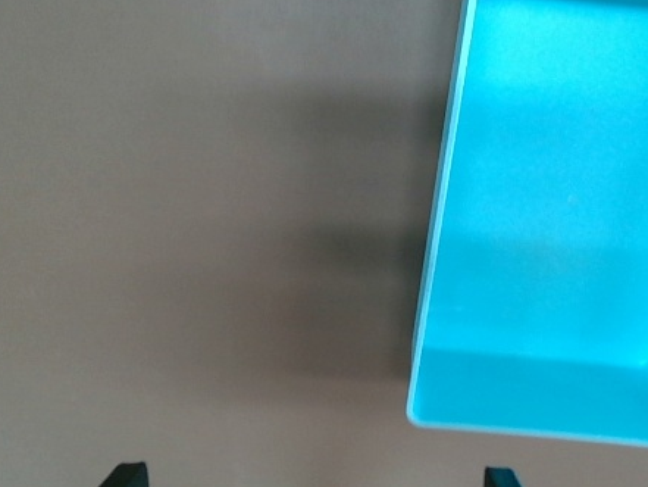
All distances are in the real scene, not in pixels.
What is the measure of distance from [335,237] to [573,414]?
0.796ft

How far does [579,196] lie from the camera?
0.454 m

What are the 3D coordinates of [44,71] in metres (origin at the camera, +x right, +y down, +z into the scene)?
(-0.215, -0.132, 0.458)

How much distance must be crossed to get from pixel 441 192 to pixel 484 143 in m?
0.102

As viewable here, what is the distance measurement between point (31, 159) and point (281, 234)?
214 millimetres

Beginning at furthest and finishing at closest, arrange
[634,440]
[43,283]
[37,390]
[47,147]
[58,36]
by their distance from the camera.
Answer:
[37,390]
[43,283]
[47,147]
[58,36]
[634,440]

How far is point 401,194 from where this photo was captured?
0.468 m

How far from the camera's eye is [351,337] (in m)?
0.519

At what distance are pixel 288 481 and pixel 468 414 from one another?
0.245 m

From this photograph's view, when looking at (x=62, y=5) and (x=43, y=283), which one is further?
(x=43, y=283)

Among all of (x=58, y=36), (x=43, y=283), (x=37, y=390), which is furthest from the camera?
(x=37, y=390)

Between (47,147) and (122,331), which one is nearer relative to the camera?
(47,147)

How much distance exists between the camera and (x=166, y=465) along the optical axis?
0.594m

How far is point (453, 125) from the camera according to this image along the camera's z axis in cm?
35.5

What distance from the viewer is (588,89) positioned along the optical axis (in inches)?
16.69

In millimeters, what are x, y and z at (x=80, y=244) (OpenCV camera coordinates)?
(-212, 2, 510)

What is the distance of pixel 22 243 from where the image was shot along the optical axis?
0.514m

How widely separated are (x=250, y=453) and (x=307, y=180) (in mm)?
296

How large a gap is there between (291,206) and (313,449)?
0.843 ft

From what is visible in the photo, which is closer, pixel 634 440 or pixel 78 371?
pixel 634 440

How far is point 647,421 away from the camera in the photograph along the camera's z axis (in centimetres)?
43.6

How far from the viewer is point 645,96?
1.383 feet

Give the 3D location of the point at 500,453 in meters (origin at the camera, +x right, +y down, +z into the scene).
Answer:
(0.179, 0.213, 0.554)
